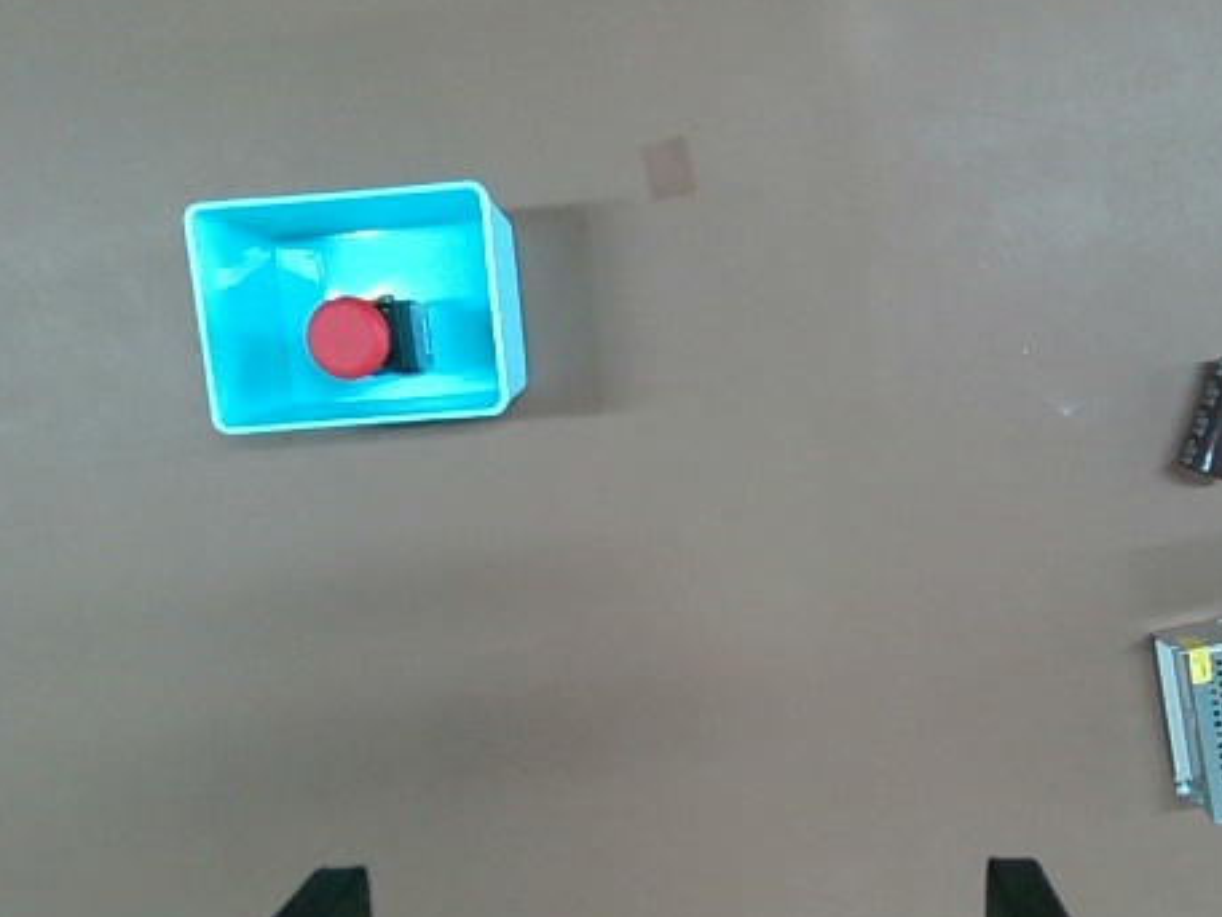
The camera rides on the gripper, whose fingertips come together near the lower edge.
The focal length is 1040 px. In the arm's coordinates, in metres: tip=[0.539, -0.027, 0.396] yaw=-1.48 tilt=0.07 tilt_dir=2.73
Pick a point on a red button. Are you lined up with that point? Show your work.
Red button: at (347, 328)
Going straight down, the gripper lands at: (757, 495)
Gap right in the picture ≈ -0.188 m
Gap up in the picture ≈ 0.093 m
Picture right, in the arm's axes = (cos(yaw), sin(yaw)) = (cos(-1.48), sin(-1.48)) = (0.091, -0.996)
Picture up, in the arm's axes = (-sin(yaw), cos(yaw)) = (0.996, 0.091)
Move = gap right · picture right + gap up · picture up = -0.188 · (0.091, -0.996) + 0.093 · (0.996, 0.091) = (0.076, 0.196) m
Target = tip + move = (0.539, -0.027) + (0.076, 0.196) = (0.615, 0.169) m
Distance to move = √(0.076² + 0.196²) = 0.210 m
Lined up (within 0.02 m)? 0.210 ≥ 0.02, so no
